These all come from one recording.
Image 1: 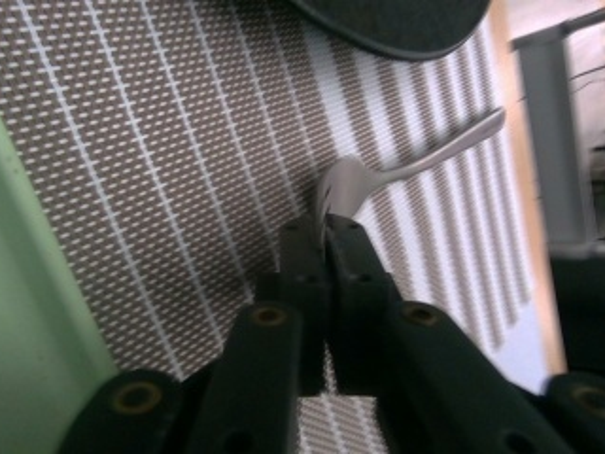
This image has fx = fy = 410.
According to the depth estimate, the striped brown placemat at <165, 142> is 91 millimeters from the camera.
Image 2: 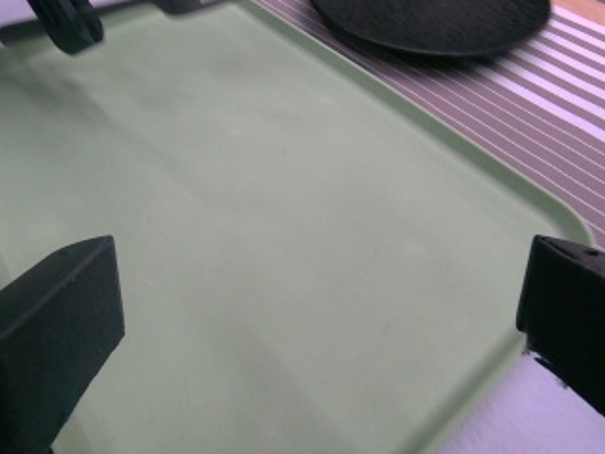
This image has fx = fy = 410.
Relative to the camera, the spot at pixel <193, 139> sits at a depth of 266 millimeters.
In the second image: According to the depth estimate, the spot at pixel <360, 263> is 219 millimeters from the camera.
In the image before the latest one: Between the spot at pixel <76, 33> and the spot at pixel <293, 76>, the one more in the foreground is the spot at pixel <76, 33>.
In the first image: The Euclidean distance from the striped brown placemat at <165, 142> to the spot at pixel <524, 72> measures 1570 millimeters.
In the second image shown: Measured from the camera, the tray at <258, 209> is 236 millimeters away.
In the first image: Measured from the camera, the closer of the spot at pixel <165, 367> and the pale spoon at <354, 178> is the spot at pixel <165, 367>.
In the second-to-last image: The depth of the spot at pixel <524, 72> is 1377 millimeters.
